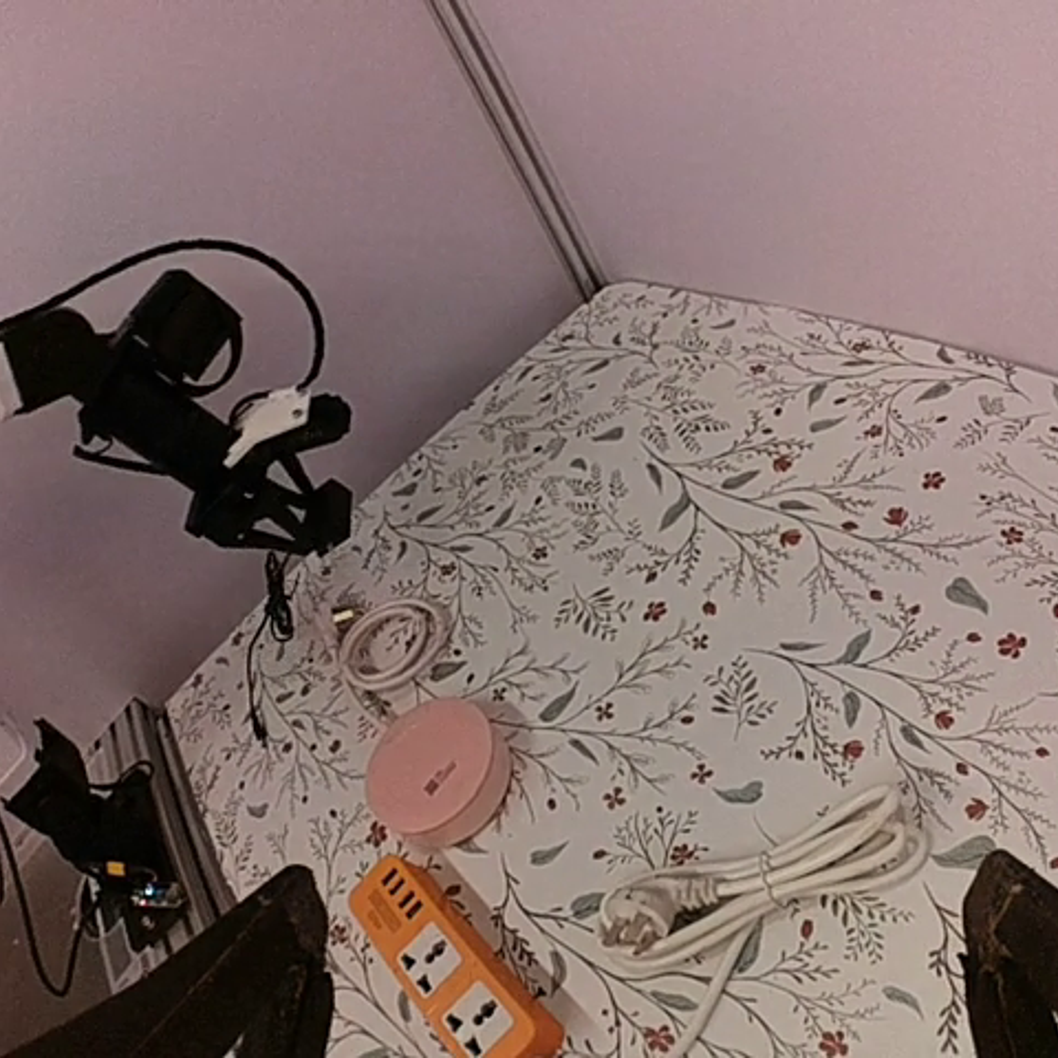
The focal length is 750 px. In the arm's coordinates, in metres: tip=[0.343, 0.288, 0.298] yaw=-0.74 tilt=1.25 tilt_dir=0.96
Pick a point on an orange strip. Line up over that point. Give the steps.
Orange strip: at (457, 992)
Spot straight below the gripper: (875, 1041)
Offset right in the picture ≈ -0.211 m
Offset up in the picture ≈ 0.039 m
Picture right, in the arm's axes = (cos(yaw), sin(yaw)) = (cos(-0.74), sin(-0.74)) = (0.738, -0.674)
Picture up, in the arm's axes = (-sin(yaw), cos(yaw)) = (0.674, 0.738)
Move = offset right · picture right + offset up · picture up = -0.211 · (0.738, -0.674) + 0.039 · (0.674, 0.738) = (-0.129, 0.171) m
New position = tip + move = (0.343, 0.288) + (-0.129, 0.171) = (0.214, 0.459) m
Distance to move = √((-0.129)² + 0.171²) = 0.214 m
Lined up already (within 0.02 m)? 0.214 ≥ 0.02, so no
